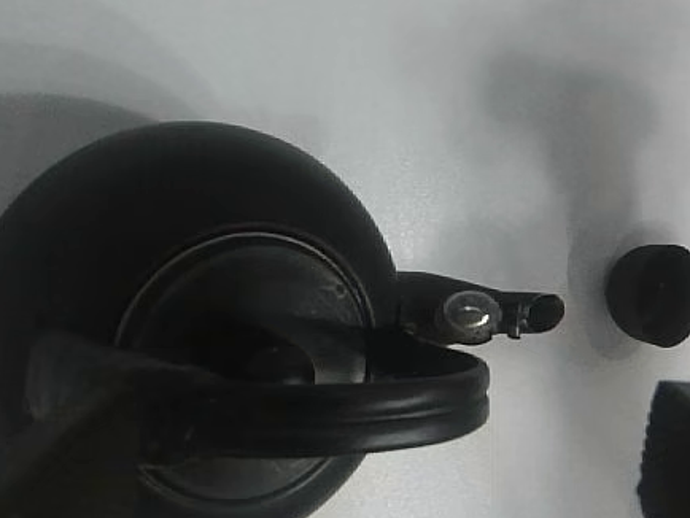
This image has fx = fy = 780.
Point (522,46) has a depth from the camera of 0.37 metres.
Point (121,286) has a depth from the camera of 0.20 metres.
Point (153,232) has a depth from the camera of 0.20 metres.
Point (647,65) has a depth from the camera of 0.41 metres.
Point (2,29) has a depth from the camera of 0.27 metres.
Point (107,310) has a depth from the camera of 0.19 metres.
